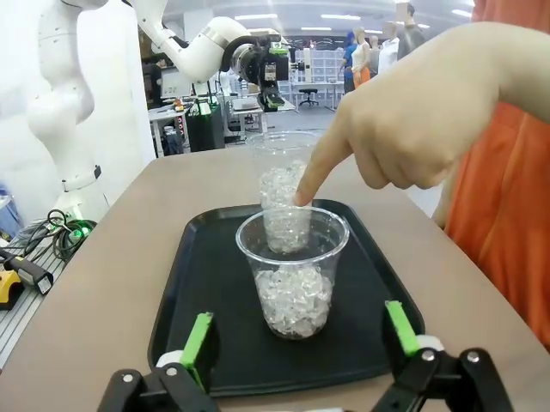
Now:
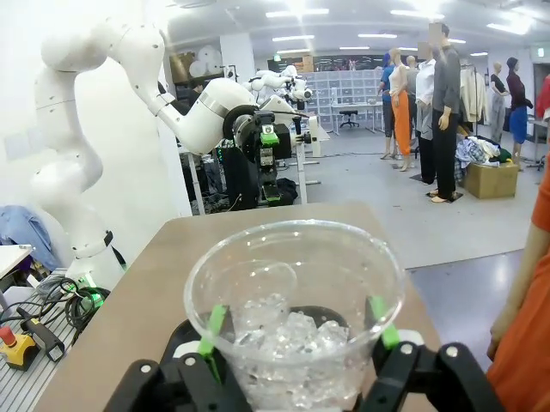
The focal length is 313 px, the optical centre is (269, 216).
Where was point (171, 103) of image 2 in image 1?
[173, 37]
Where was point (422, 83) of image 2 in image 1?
[385, 59]
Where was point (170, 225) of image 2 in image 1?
[156, 162]
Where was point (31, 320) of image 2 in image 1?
[15, 258]
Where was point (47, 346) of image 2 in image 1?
[35, 278]
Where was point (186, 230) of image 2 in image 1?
[175, 163]
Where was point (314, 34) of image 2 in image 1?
[277, 13]
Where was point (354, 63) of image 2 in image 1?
[315, 44]
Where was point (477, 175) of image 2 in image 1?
hidden
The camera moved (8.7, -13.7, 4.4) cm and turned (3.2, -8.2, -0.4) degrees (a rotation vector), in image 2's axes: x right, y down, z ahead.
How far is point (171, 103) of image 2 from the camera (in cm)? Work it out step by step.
Same point in image 1: (173, 37)
Lens distortion: too large to triangulate
Depth by eye ≈ 64.3 cm
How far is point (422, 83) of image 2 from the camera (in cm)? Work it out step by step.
Same point in image 1: (385, 59)
Lens distortion: too large to triangulate
Depth by eye ≈ 286.8 cm
